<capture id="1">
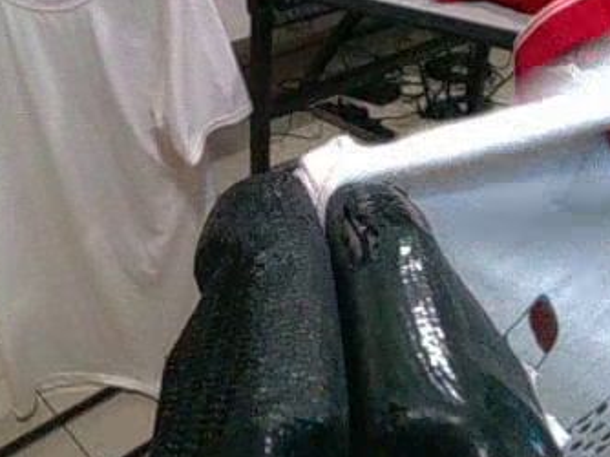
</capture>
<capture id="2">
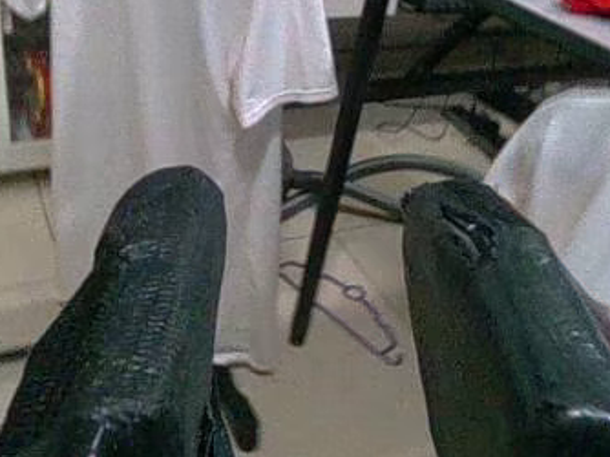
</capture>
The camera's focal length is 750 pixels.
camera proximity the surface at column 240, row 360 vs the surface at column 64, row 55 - The surface at column 64, row 55.
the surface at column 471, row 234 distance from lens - 8.1 centimetres.
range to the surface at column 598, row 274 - 38.3 centimetres.
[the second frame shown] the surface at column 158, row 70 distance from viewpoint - 89.5 centimetres.
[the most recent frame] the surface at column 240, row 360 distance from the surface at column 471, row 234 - 107.1 centimetres.
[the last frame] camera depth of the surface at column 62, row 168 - 101.0 centimetres.
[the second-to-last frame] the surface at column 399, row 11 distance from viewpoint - 77.7 centimetres.
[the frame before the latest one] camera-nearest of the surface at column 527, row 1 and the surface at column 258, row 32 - The surface at column 527, row 1.
